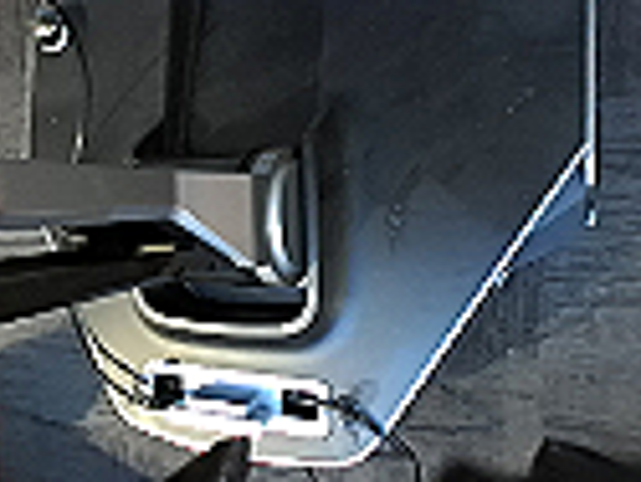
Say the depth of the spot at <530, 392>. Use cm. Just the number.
66.2
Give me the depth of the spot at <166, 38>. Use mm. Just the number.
510
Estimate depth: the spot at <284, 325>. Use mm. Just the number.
415
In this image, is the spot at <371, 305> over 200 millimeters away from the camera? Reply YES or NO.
YES
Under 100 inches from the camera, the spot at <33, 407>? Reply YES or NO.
YES
